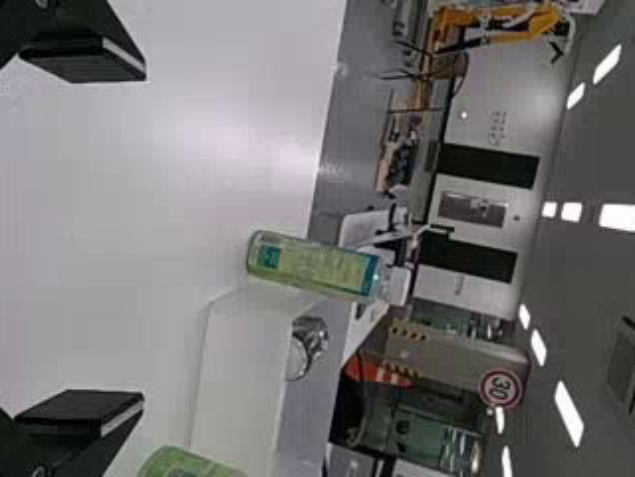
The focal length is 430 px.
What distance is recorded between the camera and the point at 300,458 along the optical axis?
27.25 inches

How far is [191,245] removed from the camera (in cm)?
38.3

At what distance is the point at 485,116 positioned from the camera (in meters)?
7.710

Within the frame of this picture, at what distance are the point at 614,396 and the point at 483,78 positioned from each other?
591.6cm

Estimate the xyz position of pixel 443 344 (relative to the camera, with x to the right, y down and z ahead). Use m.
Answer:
(2.225, 1.873, 7.406)

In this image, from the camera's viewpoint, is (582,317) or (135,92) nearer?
(135,92)

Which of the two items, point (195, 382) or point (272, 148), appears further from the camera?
point (272, 148)

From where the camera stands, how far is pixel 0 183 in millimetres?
221

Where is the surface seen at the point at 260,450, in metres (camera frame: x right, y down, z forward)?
(-0.054, 0.205, 0.419)

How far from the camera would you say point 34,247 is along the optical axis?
24.6cm

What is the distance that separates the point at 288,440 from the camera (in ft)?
2.287

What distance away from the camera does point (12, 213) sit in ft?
0.756

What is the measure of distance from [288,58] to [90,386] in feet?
1.217

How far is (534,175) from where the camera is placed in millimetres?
7613

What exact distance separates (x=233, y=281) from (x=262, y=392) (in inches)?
4.77

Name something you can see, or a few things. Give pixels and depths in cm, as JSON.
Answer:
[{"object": "bin", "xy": [245, 366], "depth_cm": 41.7}]

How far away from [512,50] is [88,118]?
8.666 m
